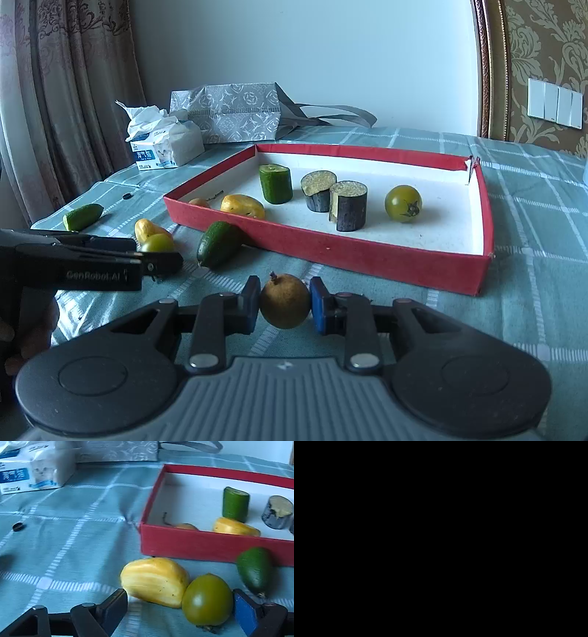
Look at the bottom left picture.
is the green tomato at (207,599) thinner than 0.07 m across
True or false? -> true
